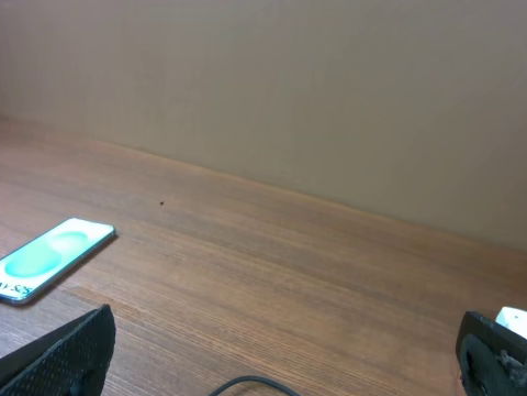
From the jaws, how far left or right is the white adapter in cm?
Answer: right 24.7
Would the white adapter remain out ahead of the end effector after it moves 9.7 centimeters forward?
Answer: Yes.
